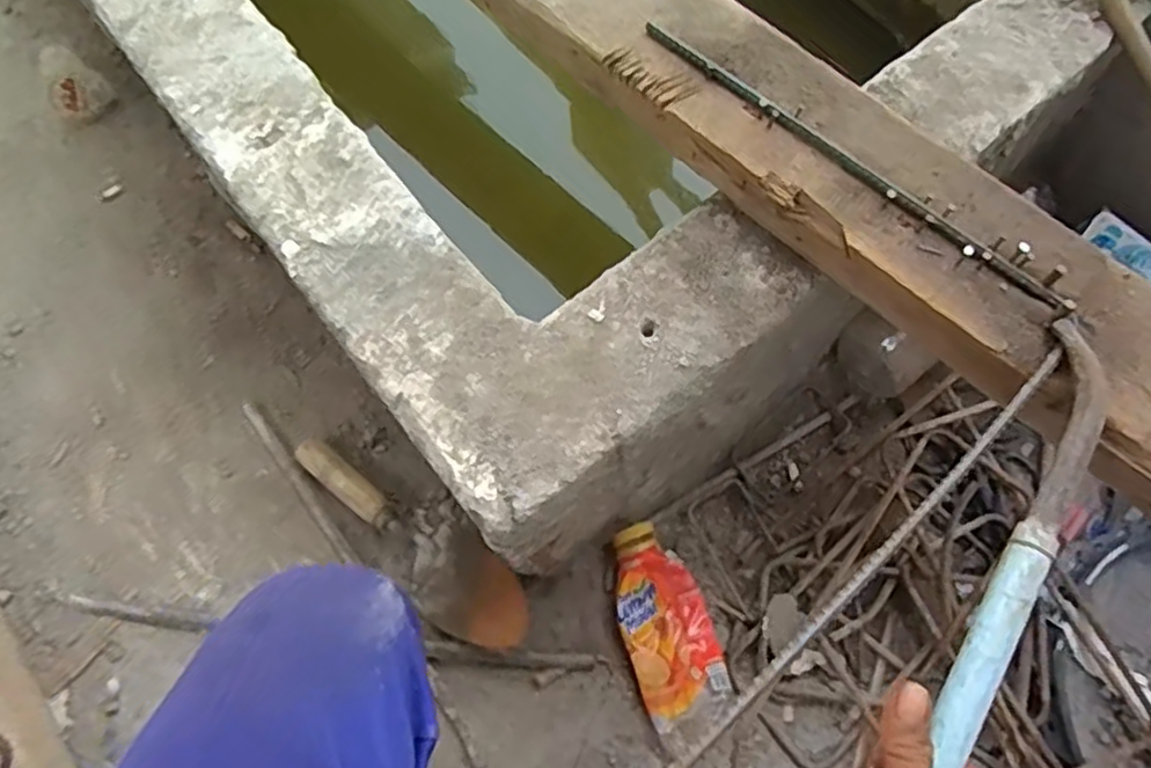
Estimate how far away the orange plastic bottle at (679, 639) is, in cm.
68.3
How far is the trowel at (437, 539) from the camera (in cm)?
71.2
